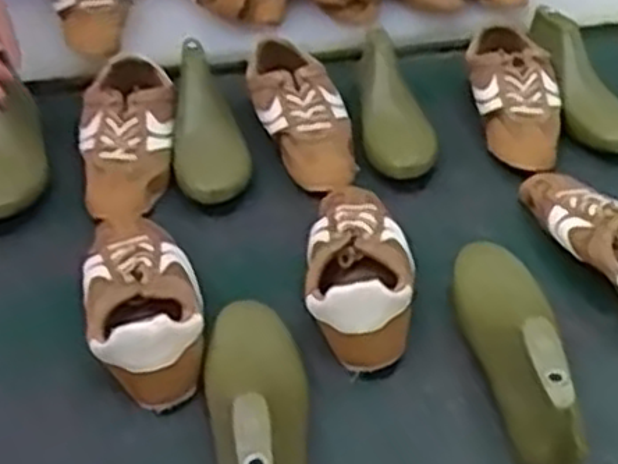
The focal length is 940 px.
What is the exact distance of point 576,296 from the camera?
925 mm

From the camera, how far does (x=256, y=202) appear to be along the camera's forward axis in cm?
104.7

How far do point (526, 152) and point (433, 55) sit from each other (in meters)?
0.234

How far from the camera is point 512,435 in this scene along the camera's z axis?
749mm

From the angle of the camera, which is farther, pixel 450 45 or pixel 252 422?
pixel 450 45

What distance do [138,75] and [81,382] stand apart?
1.322 feet

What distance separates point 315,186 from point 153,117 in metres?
0.194

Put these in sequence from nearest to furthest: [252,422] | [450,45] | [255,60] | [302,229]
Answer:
[252,422] < [302,229] < [255,60] < [450,45]

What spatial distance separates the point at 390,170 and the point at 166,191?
246 millimetres

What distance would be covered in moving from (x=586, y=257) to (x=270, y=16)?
58.4 centimetres

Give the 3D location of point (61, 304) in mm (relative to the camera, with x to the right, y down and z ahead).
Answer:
(-226, 67, 870)

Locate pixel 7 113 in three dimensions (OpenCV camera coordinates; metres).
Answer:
(-0.318, -0.124, 1.017)

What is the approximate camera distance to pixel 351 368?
83.7 cm

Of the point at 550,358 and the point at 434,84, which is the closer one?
the point at 550,358

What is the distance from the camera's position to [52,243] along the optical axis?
961 millimetres

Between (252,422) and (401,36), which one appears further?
(401,36)

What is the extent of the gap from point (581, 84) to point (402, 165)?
27.0cm

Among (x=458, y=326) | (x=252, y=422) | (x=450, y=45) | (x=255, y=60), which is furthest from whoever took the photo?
(x=450, y=45)

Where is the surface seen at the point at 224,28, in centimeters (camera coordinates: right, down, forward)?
(-10.8, -26.1, 123.0)

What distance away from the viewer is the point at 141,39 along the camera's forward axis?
3.888ft

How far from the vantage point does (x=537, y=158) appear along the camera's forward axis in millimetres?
1113

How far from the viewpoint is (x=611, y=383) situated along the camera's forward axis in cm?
81.7

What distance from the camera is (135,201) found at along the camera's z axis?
3.351 feet
